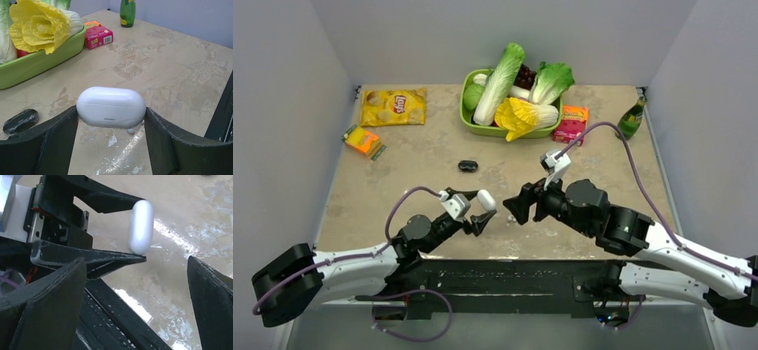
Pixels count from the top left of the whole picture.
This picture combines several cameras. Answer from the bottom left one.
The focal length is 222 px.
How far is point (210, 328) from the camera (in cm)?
10.0
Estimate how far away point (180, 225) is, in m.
0.43
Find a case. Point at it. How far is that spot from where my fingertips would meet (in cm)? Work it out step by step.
Where the fingertips would meet: pixel (135, 261), depth ≈ 14.9 cm
Case: pixel (141, 227), depth ≈ 24.8 cm
Ahead = object depth - fingertip depth = 24.8 - 14.9 = 9.9 cm
Right of the fingertips ≈ 0.5 cm
Down from the fingertips ≈ -2.6 cm
Straight-line distance = sqrt(ahead^2 + right^2 + down^2) = sqrt(9.9^2 + 0.5^2 + (-2.6)^2) = 10.2 cm
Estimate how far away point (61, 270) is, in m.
0.11
